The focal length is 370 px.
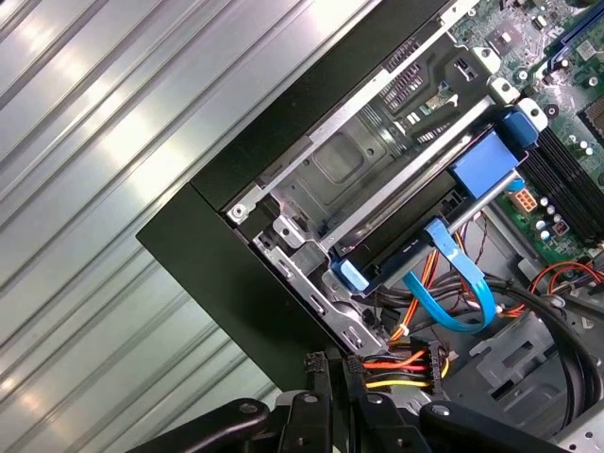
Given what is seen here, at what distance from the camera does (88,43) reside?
320 millimetres

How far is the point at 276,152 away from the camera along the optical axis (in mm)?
161

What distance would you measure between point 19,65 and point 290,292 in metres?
0.330

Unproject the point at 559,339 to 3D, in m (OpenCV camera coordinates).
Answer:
(0.179, 0.075, 0.257)

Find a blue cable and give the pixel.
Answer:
[433,307]

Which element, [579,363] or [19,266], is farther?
[19,266]

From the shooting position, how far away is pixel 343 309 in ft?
0.592

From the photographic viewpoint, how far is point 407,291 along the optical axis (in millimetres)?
275

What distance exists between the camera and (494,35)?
30.4cm

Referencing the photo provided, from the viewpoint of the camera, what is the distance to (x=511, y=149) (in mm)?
177

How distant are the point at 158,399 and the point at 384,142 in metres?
0.321

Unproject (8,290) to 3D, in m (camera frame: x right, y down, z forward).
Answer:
(-0.273, 0.055, 0.342)

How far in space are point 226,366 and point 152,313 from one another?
0.086 m

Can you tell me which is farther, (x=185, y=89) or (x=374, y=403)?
(x=185, y=89)

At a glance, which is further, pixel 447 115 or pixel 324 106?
pixel 447 115

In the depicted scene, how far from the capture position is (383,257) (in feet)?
0.614

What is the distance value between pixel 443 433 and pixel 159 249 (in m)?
0.131

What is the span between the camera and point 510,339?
28.8cm
